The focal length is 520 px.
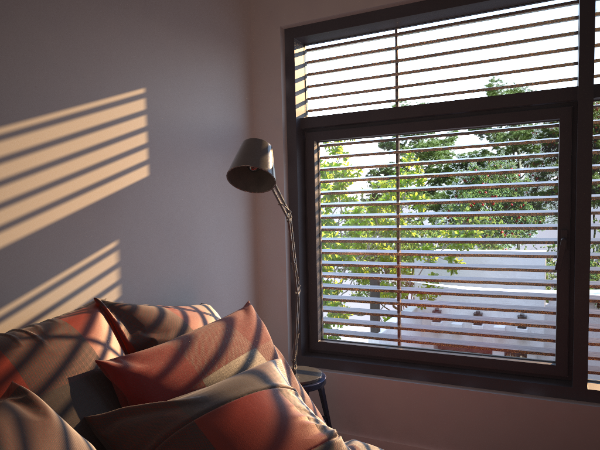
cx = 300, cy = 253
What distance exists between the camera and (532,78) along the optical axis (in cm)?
250

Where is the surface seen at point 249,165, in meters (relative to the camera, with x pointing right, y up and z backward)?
(-0.19, 0.33, -1.93)

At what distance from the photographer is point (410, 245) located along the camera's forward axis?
2.84m

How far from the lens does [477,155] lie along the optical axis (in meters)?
2.64

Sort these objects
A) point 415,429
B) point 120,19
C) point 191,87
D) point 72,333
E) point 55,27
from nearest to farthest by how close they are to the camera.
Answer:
point 72,333 → point 55,27 → point 120,19 → point 191,87 → point 415,429

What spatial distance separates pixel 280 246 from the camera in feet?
9.86

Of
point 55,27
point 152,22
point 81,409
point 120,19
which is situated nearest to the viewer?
point 81,409

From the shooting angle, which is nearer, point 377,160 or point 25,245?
point 25,245

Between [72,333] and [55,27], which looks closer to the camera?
[72,333]

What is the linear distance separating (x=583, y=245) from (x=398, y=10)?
146 centimetres

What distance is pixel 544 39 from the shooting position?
8.09 ft

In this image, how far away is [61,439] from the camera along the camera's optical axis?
1.15m

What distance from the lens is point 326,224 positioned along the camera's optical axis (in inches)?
120

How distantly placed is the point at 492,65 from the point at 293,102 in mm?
1060

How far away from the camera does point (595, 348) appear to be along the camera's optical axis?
2474 millimetres

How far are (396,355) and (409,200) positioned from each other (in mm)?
859

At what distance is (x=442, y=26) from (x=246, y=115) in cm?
114

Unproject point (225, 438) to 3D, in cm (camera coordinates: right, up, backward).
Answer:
(-19, -46, -130)

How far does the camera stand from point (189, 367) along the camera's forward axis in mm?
1636

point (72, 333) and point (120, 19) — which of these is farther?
point (120, 19)

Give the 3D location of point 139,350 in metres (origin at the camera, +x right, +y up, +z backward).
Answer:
(-0.55, -0.33, -1.80)

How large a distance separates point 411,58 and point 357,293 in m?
1.32

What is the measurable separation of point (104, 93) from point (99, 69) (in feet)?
0.29
